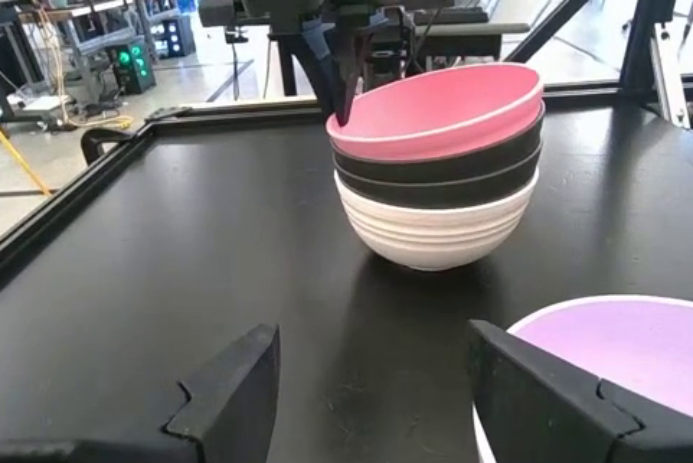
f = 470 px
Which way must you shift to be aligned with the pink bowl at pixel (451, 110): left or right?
right
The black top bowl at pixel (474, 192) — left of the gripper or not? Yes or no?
No
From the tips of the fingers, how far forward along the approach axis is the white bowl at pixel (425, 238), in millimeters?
196
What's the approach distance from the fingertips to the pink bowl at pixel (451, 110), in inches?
12
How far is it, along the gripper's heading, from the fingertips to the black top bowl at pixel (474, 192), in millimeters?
193
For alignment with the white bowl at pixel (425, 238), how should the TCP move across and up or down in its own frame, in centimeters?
5 right; 3 down
